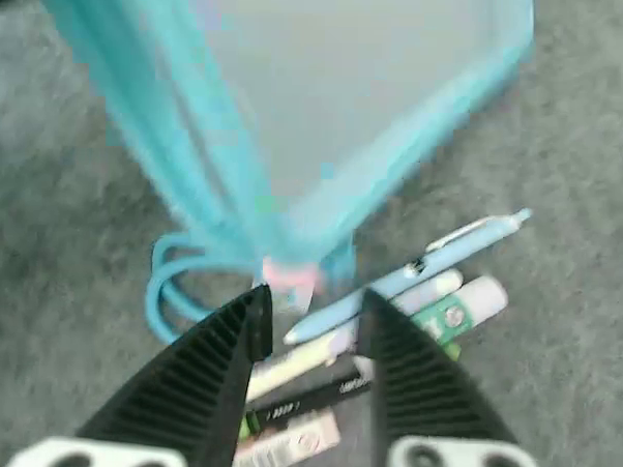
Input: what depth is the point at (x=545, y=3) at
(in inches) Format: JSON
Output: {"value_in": 9.7}
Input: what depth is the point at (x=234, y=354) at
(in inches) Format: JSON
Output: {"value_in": 4.0}
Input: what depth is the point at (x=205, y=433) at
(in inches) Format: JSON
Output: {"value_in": 3.2}
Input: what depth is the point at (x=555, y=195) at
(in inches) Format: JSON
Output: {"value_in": 10.0}
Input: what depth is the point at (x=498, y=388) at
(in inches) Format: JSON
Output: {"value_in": 10.0}
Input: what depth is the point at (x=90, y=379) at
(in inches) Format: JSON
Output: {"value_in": 8.8}
